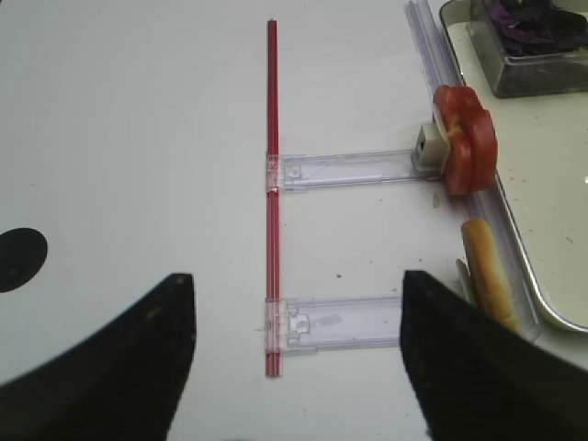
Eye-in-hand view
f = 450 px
the point at (277, 130) depth	38.0 cm
the point at (16, 56) z distance from camera	44.6 cm
the point at (209, 269) distance from lens	32.0 cm
deeper of the point at (571, 84) and the point at (348, 276)	The point at (571, 84)
line length the point at (254, 346) to the point at (16, 56)	37.5 cm
the point at (277, 130) distance from the point at (348, 276)	14.0 cm
spatial distance the point at (571, 84) to the point at (209, 269)	32.2 cm
